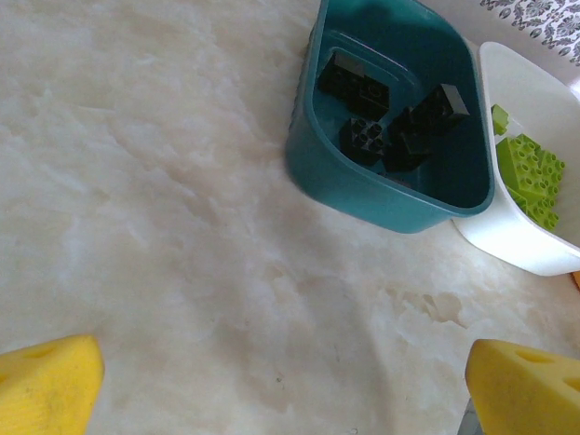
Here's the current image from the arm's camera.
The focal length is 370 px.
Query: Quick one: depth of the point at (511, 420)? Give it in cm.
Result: From where the picture was taken, the point at (511, 420) is about 7.8cm away.
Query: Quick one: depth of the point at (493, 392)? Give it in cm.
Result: From where the picture was taken, the point at (493, 392) is about 8.4cm away.
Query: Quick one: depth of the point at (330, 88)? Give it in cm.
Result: From where the picture was taken, the point at (330, 88) is about 34.1cm away.
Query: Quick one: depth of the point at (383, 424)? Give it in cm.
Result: From where the picture was taken, the point at (383, 424) is about 23.3cm away.
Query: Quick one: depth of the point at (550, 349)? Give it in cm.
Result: From where the picture was taken, the point at (550, 349) is about 32.7cm away.
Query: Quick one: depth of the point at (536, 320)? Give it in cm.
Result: From where the picture was taken, the point at (536, 320) is about 33.5cm away.
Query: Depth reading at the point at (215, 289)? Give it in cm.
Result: The image puts the point at (215, 289) at a depth of 22.7cm.
